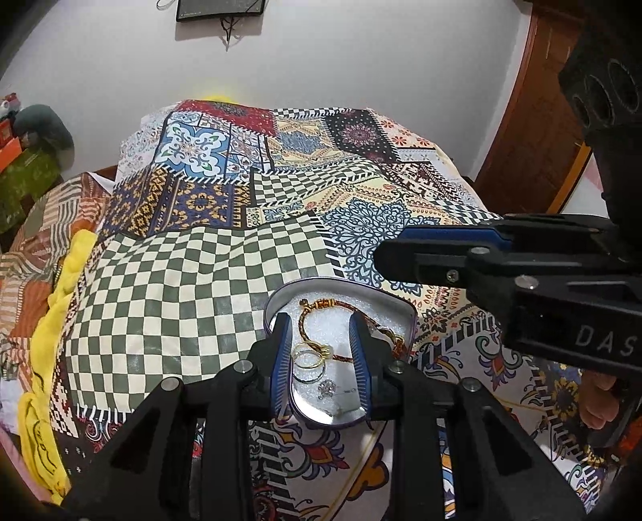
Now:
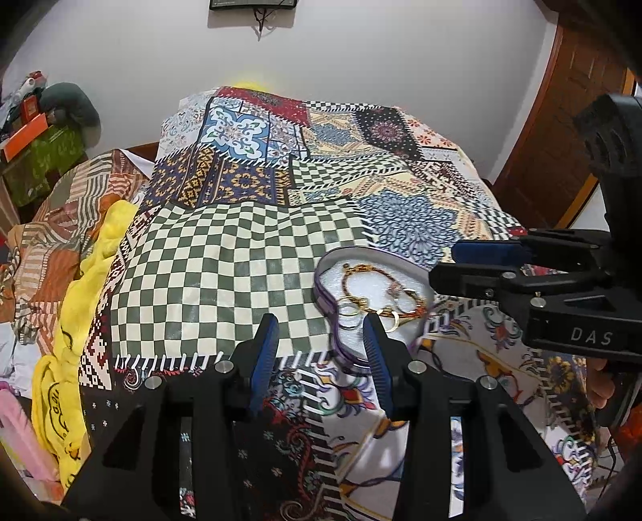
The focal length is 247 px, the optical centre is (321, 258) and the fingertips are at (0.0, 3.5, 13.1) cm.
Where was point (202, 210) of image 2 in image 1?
[151, 240]
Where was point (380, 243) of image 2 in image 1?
[347, 267]
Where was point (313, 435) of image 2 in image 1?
[277, 498]
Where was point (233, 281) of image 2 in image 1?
[178, 324]
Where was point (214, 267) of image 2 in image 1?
[157, 310]
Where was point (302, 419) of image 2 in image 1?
[263, 481]
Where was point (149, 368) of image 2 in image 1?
[105, 420]
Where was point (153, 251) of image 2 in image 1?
[99, 292]
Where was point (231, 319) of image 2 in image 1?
[178, 369]
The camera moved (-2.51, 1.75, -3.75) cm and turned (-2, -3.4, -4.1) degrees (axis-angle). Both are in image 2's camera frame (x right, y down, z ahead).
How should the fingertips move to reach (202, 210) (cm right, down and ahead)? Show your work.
Match in image 1: (151, 240)
Lens distortion: too large to triangulate
Estimated depth ≈ 26.1 cm
Right of the camera ≈ -14.0 cm
Down from the camera ≈ -5.6 cm
Offset = (right, down, depth) - fingertips = (-14.0, -5.6, 26.1) - (0.0, 3.5, 13.1) = (-14.0, -9.1, 13.0) cm
Between the fingers? no
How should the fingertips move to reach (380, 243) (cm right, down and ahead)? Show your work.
Match in image 1: (347, 267)
Lens distortion: small
Without the rotation = (347, 267) rotated by (2, 3.4, 4.1) degrees = (361, 261)
Disparity in x = 361 - 380 = -19 px
Pixels from centre = 361 - 321 = 40 px
Depth = (focal length · move right - pixels from centre · move ahead) / disparity = (247 · (-2.51) - 40 · (-3.75)) / (-19) = (-619.97 - (-150)) / (-19) = -469.97 / (-19) = 24.7 cm
Right of the camera = (x - centre x) · depth / focal length = (380 - 321) · 24.7 / 247 = 5.9 cm
Down from the camera = (y - centre y) · depth / focal length = (243 - 258) · 24.7 / 247 = -1.5 cm
Offset = (right, down, depth) - fingertips = (5.9, -1.5, 24.7) - (0.0, 3.5, 13.1) = (5.9, -5.0, 11.6) cm
Between the fingers? no
